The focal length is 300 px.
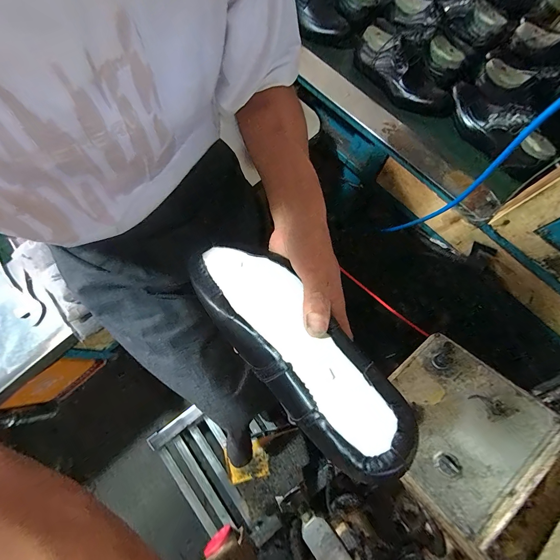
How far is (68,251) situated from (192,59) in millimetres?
359

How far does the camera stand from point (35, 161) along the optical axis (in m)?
0.229

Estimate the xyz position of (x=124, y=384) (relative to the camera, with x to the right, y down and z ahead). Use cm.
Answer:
(-65.2, 44.0, 124.6)

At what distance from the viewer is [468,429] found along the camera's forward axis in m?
0.473

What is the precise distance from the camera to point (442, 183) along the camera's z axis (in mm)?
707

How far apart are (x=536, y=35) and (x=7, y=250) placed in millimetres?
1472

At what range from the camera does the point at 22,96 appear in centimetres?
18.9

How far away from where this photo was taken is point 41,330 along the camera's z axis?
2.055ft

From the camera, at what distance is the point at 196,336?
0.506m

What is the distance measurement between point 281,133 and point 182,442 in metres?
0.990

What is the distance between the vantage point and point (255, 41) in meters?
0.302

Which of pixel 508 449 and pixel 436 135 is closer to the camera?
pixel 508 449

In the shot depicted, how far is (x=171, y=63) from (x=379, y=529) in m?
1.092

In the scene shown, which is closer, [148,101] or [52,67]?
[52,67]

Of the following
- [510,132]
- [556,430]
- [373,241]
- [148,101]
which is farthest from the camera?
[373,241]

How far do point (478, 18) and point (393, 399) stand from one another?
1053 millimetres

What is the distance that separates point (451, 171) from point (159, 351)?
0.760m

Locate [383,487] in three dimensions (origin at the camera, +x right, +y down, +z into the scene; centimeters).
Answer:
(30.3, 60.6, 86.4)

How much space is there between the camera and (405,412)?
0.755 ft

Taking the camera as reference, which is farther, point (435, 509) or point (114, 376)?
point (114, 376)

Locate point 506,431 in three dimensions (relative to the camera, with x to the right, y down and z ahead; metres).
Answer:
(0.353, 0.236, 0.462)

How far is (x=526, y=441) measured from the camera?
44.9 cm

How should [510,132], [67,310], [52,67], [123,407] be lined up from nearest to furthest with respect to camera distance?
[52,67] → [67,310] → [510,132] → [123,407]
